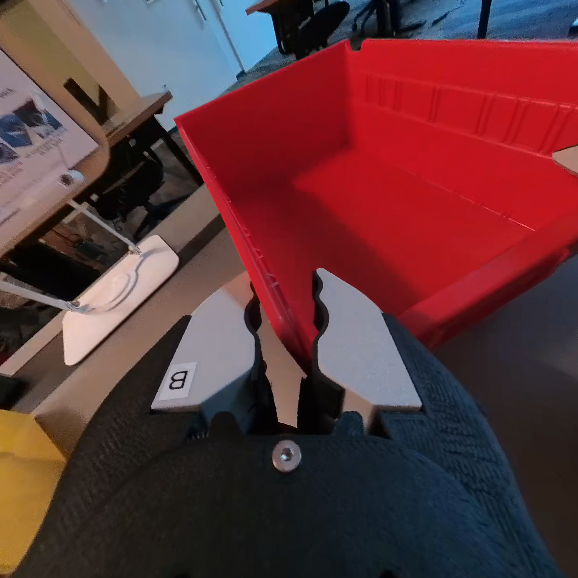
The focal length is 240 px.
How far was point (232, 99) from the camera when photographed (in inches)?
10.28

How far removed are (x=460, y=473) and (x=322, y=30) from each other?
294.4 centimetres

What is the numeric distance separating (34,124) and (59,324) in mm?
335

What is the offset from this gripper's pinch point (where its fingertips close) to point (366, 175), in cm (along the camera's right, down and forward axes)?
(9.3, -12.6, 14.5)

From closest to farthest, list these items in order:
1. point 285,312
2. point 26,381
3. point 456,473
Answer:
1. point 456,473
2. point 285,312
3. point 26,381

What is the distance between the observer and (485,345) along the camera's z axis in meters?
0.172

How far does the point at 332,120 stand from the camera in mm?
310

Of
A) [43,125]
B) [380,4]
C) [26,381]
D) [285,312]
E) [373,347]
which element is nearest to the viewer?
[373,347]

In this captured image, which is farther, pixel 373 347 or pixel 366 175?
pixel 366 175

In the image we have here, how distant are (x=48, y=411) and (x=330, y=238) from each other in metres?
0.430

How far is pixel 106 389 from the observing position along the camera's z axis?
303 mm

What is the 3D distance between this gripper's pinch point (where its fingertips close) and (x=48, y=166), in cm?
34.5

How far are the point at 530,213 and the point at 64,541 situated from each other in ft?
0.923

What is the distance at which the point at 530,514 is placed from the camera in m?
0.125

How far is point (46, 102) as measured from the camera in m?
0.273

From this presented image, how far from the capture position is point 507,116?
0.170 m

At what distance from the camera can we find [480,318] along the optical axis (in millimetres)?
141

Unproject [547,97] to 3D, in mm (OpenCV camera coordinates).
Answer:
(158, -117, 149)

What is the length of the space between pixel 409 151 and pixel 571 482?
0.907ft

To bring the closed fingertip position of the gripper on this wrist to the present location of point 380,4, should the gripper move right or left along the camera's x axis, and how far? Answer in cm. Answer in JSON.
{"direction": "right", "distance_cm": 80.7}

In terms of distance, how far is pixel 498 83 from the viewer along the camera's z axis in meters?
0.166

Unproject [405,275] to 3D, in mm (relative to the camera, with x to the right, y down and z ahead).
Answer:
(96, -11, 199)

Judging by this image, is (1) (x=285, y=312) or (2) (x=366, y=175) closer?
(1) (x=285, y=312)

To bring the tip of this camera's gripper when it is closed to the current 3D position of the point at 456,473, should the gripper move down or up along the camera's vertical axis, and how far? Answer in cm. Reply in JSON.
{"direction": "down", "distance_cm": 4.8}

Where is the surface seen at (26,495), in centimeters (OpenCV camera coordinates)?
(-20.5, 16.2, 19.0)

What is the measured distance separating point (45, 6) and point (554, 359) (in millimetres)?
5975

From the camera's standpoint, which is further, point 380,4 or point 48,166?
point 380,4
